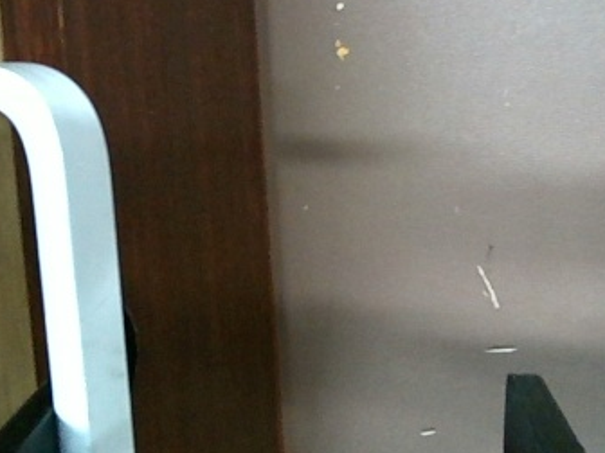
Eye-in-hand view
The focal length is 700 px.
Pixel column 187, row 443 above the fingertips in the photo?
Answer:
No.
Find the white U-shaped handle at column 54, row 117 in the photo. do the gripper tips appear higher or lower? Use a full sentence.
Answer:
In the photo, the gripper tips appear lower than the white U-shaped handle at column 54, row 117.
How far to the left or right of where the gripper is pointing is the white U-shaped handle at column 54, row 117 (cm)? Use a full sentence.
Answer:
The TCP must translate sideways to align with the white U-shaped handle at column 54, row 117, by 4.1 centimeters to the left.
